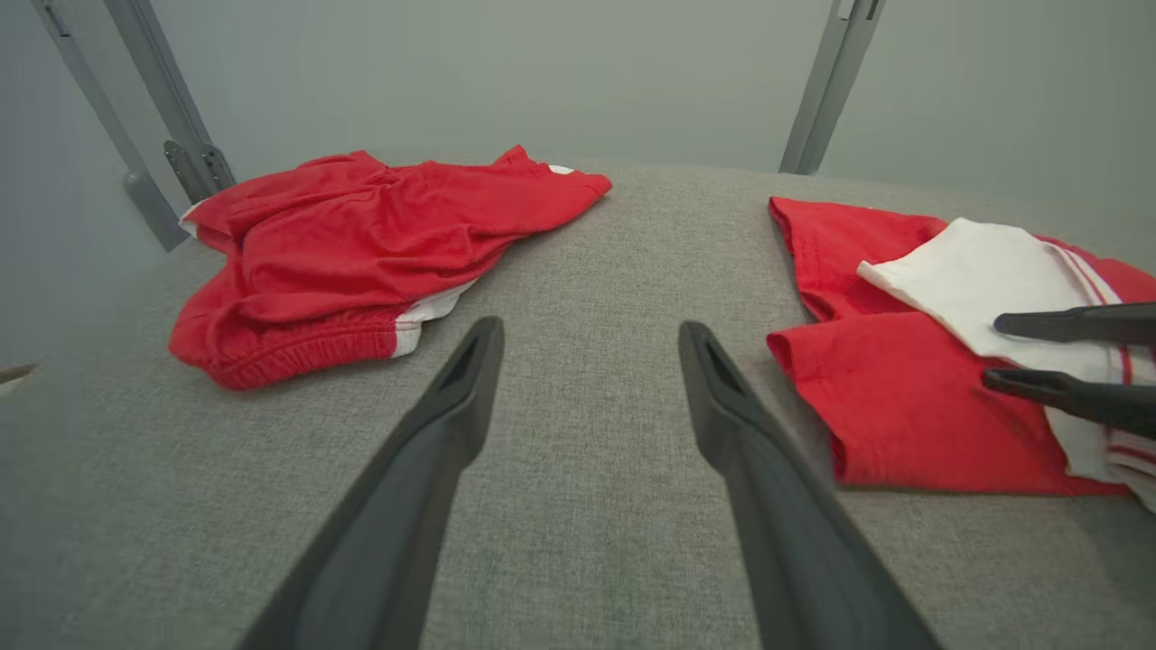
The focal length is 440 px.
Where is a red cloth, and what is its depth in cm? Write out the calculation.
Position in the image: (350, 236)
Endpoints: (197, 293), (590, 205)
Apparent size = √((590 − 197)² + (293 − 205)²) = 403 px
True size ≈ 23.5 cm
Depth = focal length × true size ÷ apparent size = 440 × 23.5 ÷ 403 = 25.7 cm
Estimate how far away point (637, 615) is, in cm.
14.8
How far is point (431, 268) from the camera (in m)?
0.23
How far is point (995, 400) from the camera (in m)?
0.19
